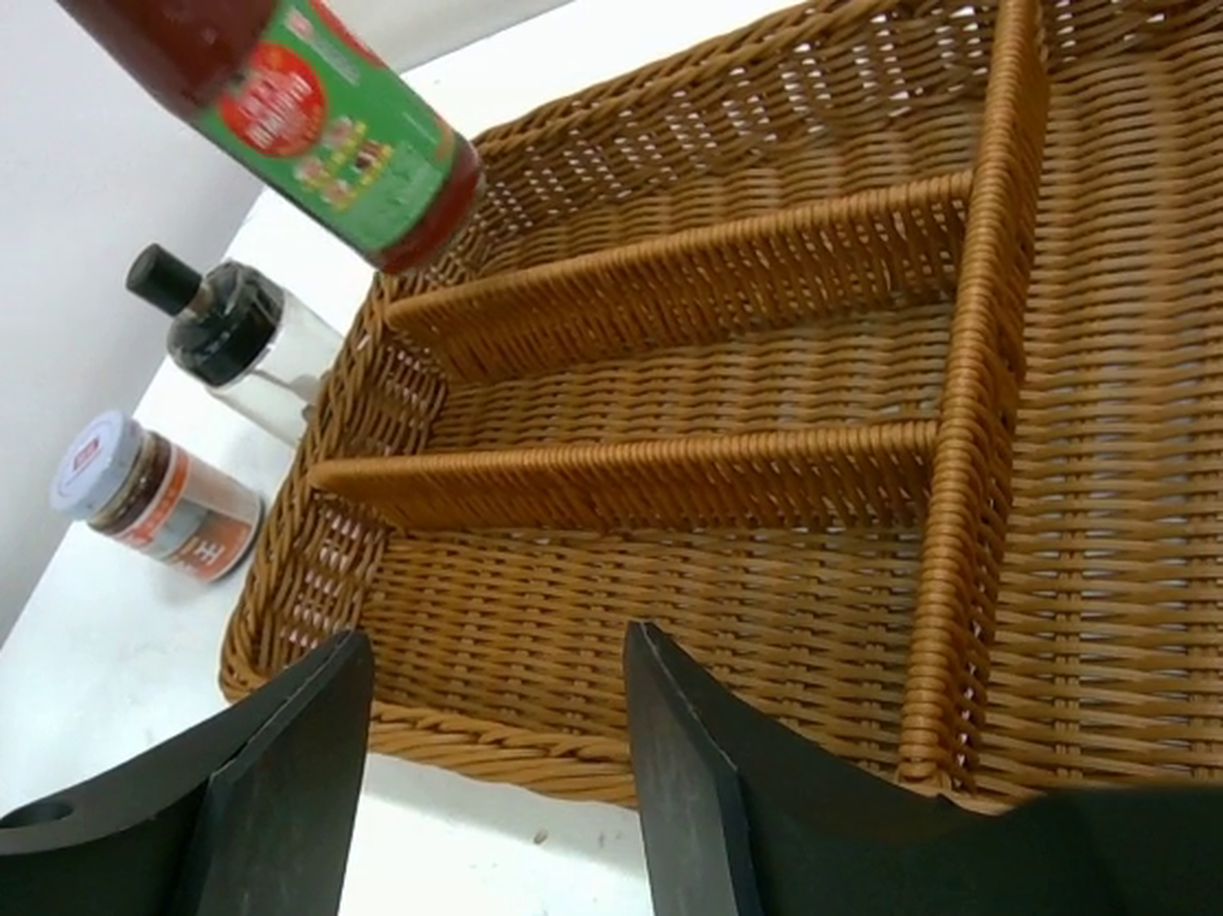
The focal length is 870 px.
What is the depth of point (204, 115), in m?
0.244
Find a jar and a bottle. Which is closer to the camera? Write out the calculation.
Jar: pixel (139, 491), depth ≈ 43.9 cm
Bottle: pixel (246, 338), depth ≈ 39.7 cm
Compare the depths: 39.7 < 43.9
Closer: bottle
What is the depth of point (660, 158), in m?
0.383
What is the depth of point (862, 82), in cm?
32.2
